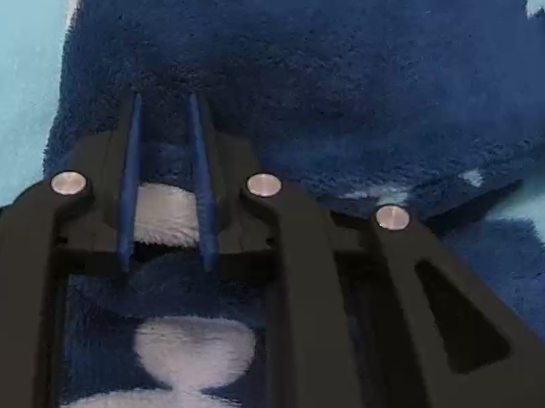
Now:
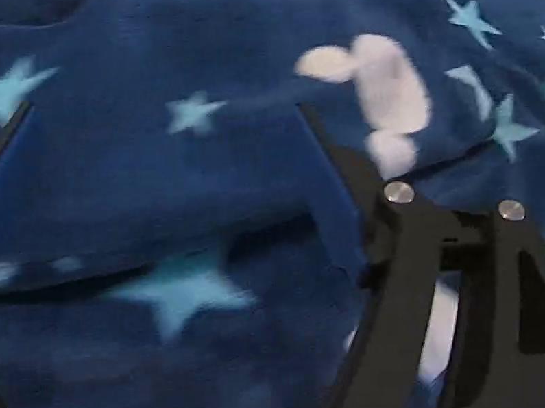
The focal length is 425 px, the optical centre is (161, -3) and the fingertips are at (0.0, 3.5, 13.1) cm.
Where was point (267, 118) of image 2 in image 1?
out of view
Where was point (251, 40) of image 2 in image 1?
out of view
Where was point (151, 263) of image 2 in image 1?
[521, 179]
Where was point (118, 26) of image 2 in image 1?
out of view
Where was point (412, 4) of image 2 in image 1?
out of view
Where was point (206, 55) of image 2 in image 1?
out of view
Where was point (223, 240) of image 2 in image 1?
out of view
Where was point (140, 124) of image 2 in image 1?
[501, 3]
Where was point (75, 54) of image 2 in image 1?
out of view
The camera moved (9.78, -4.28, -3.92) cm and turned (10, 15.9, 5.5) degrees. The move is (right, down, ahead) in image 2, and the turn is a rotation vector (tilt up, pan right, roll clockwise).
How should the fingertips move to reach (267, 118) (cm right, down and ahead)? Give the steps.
Same point in image 1: out of view, so can't triangulate
Depth by eye ~ 18.6 cm
Right of the camera ~ 4.9 cm
Down from the camera ~ 5.6 cm
Offset = (right, down, depth) - fingertips = (4.9, 5.6, 18.6) - (0.0, 3.5, 13.1) = (4.9, 2.1, 5.5) cm
If I closed now, would that point be between the fingertips? no
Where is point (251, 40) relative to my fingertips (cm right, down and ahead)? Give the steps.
Same point in image 1: out of view, so can't triangulate
Depth by eye ~ 21.3 cm
Right of the camera = (x - centre x) * depth / focal length = (251 - 161) * 21.3 / 425 = 4.5 cm
Down from the camera = (y - centre y) * depth / focal length = (40 - (-3)) * 21.3 / 425 = 2.2 cm
Offset = (right, down, depth) - fingertips = (4.5, 2.2, 21.3) - (0.0, 3.5, 13.1) = (4.5, -1.3, 8.2) cm
If I closed now, would that point be between the fingertips? no
